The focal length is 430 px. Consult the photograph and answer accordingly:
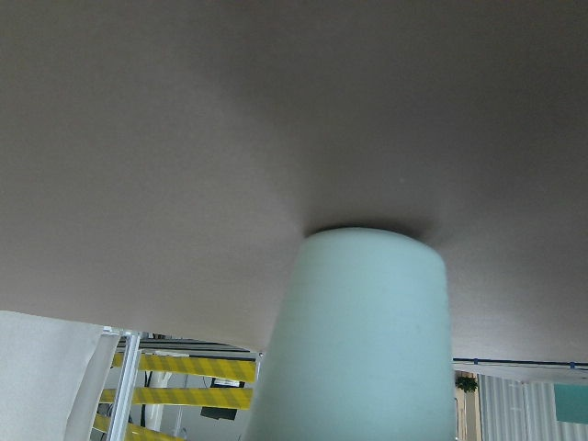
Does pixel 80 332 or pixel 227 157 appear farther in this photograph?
pixel 80 332

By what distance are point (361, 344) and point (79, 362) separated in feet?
4.290

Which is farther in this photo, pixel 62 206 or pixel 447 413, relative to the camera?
pixel 62 206

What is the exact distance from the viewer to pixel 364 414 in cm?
10.8

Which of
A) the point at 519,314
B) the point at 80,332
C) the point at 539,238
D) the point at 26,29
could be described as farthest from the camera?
the point at 80,332

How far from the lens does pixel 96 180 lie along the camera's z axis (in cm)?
14.2

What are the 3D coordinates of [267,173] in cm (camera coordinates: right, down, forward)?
(-0.8, -1.5, 12.6)

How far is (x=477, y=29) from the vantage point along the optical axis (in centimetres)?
7.0

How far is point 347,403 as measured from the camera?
10.9 centimetres

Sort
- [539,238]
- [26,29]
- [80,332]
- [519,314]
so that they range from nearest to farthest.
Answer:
1. [26,29]
2. [539,238]
3. [519,314]
4. [80,332]

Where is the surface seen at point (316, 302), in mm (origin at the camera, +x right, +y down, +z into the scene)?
(7, 25, 132)

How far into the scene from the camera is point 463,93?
8.5 cm

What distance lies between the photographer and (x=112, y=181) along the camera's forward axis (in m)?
0.142

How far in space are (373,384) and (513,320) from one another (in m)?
0.268

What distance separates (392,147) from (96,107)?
0.072 m

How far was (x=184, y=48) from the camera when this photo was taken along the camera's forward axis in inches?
3.16

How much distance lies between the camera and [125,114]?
0.103 m

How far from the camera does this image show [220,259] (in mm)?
228

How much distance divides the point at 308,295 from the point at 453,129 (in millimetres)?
67

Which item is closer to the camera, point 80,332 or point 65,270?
point 65,270

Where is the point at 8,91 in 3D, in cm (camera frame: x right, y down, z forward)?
(-6.6, -3.0, 9.8)

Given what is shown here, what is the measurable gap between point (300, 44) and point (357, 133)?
3.1 cm
